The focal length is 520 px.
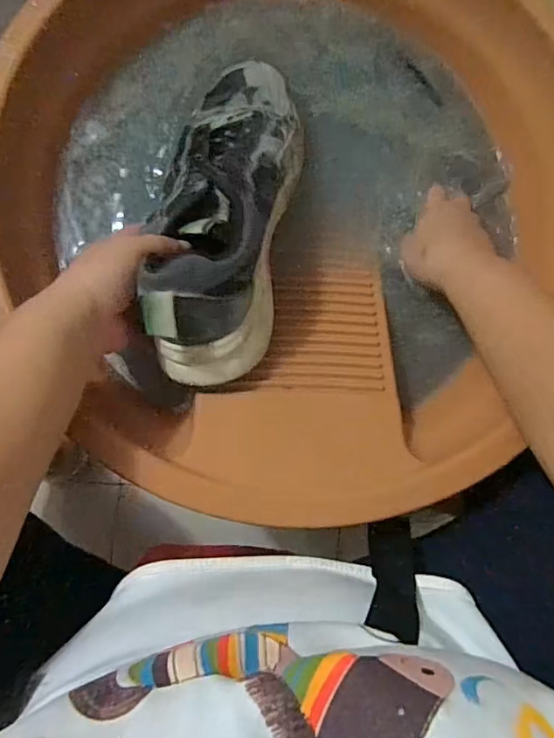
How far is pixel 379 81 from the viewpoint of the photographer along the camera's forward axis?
1.516ft

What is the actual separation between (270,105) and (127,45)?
5.65 inches

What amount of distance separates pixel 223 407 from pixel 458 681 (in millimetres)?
237

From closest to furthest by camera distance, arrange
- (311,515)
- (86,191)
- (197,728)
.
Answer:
1. (197,728)
2. (311,515)
3. (86,191)

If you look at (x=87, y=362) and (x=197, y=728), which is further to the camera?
(x=87, y=362)

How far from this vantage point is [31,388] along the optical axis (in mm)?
288

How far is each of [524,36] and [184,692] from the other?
507 mm

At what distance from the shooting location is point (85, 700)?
0.650 feet

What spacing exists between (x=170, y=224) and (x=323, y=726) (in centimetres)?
30.6

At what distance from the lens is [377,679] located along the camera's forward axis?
0.201 m

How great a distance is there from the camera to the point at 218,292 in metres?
0.335

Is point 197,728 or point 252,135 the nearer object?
point 197,728

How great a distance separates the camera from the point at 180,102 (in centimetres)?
43.9

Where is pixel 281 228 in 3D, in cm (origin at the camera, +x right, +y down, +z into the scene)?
(0.4, -12.2, 44.3)

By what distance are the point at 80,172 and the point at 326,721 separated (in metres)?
0.423

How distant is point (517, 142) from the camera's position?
460 mm

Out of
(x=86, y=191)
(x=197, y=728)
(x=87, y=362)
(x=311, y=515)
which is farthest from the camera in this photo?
(x=86, y=191)

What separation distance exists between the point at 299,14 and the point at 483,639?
0.517 m

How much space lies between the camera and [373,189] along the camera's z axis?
457 mm

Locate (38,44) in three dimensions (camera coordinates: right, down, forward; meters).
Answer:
(-0.183, -0.250, 0.382)

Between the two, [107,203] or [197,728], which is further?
[107,203]

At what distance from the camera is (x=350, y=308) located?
1.436 ft

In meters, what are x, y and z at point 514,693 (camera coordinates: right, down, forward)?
(0.088, 0.120, 0.202)
